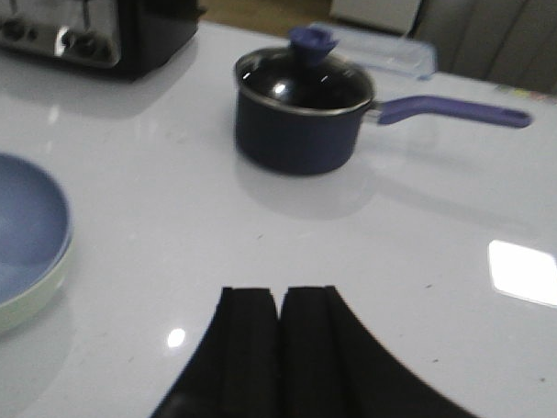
Not the pixel distance, the real one: how far is the surface at (250, 250) from the surface at (445, 277)?
1: 5.3 in 2: 7.8 in
Answer: 2: 7.8 in
Not the pixel distance, the real one: how far is the surface at (189, 332) from the surface at (464, 404)?
1: 37.7 in 2: 8.8 in 3: 18.2 in 4: 4.2 in
Answer: 2: 8.8 in
Not the pixel distance, the real one: how far is the surface at (543, 68) from the surface at (417, 151)?
1: 75.1 in 2: 38.0 in
Answer: 2: 38.0 in
How far does the surface at (488, 132) lie from the point of view of this shot?
1: 27.8 in 2: 59.7 in
Answer: 1: 27.8 in
